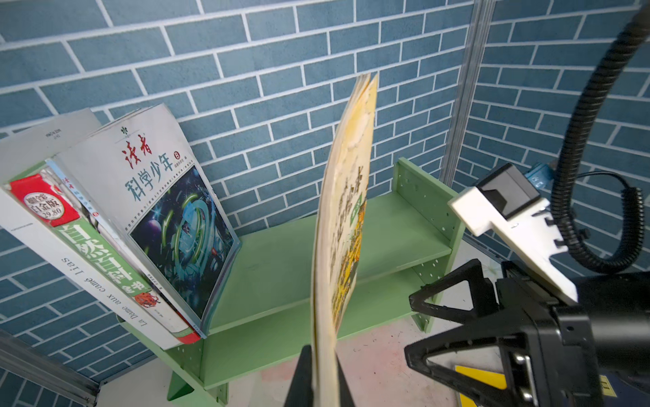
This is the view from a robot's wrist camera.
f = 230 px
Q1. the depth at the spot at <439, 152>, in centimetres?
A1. The spot at <439, 152> sits about 77.3 cm away.

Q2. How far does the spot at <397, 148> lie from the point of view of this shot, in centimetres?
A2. I'd estimate 68.3 cm.

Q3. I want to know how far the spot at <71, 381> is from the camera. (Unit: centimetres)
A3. Close to 54.9 cm.

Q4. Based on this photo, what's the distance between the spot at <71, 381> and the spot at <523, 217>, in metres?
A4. Somewhere around 0.917 m.

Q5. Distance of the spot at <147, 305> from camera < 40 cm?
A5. Yes

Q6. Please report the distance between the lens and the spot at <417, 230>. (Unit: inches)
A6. Estimated at 17.2 in.

